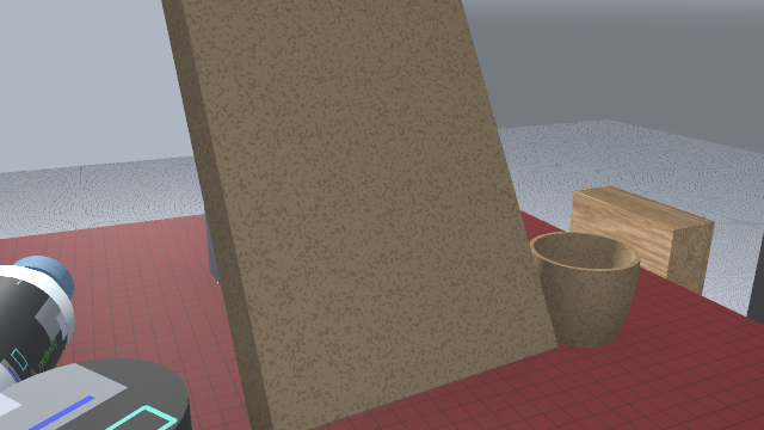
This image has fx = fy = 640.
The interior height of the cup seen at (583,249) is 4 centimetres.
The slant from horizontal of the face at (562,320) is 79°.
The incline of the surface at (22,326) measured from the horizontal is 51°.
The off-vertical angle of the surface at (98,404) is 90°.
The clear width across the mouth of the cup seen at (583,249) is 5 centimetres.
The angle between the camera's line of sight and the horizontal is 18°.
